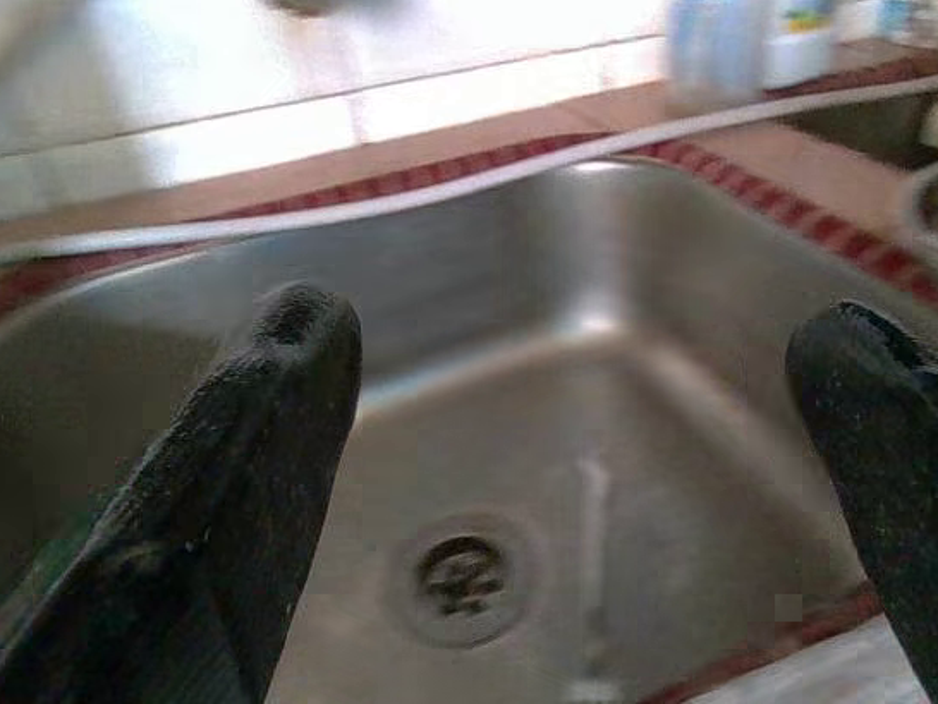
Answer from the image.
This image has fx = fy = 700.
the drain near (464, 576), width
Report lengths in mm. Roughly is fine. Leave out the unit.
71

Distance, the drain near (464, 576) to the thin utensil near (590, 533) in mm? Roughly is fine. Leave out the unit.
70

